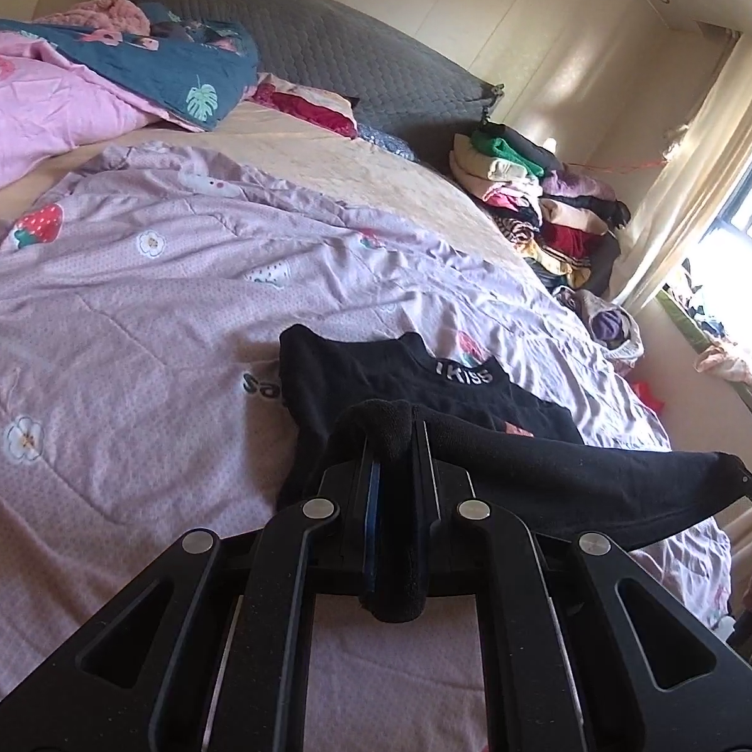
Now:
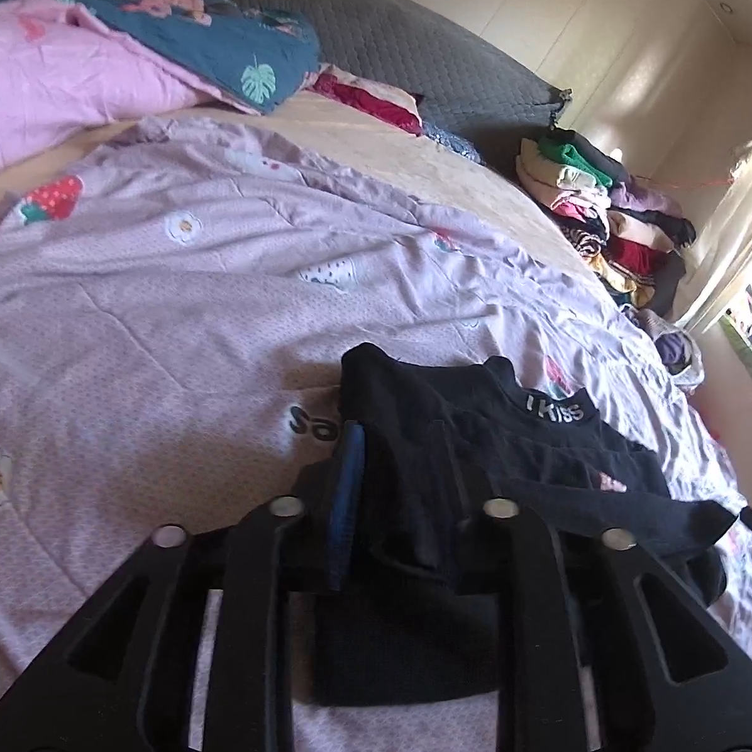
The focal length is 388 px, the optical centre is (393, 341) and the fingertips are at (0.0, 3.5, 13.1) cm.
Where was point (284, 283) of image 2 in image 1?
[233, 283]
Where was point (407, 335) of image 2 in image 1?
[333, 319]
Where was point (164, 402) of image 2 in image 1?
[152, 375]
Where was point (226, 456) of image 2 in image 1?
[200, 409]
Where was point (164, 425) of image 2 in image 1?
[153, 390]
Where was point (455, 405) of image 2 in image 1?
[370, 369]
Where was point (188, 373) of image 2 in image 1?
[167, 354]
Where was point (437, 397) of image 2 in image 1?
[355, 363]
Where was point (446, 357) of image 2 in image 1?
[366, 335]
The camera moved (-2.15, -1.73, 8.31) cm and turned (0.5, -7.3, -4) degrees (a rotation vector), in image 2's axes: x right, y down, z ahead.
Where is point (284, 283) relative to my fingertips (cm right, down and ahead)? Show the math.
Same point in image 1: (233, 283)
Lens distortion: small
Without the rotation = (233, 283) rotated by (-0.5, 7.3, 4) degrees = (292, 280)
Parallax in x = 292 - 284 = 8 px, too small to triangulate
Depth ≈ 29.2 cm
Right of the camera ≈ -8.5 cm
Down from the camera ≈ -4.5 cm
Offset = (right, down, depth) - fingertips = (-8.5, -4.5, 29.2) - (0.0, 3.5, 13.1) = (-8.5, -8.0, 16.1) cm
Between the fingers? no
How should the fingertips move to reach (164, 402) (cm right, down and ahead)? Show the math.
Same point in image 1: (152, 375)
Lens distortion: too large to triangulate
Depth ≈ 18.4 cm
Right of the camera ≈ -12.5 cm
Down from the camera ≈ 3.4 cm
Offset = (right, down, depth) - fingertips = (-12.5, 3.4, 18.4) - (0.0, 3.5, 13.1) = (-12.5, -0.1, 5.3) cm
Between the fingers? no
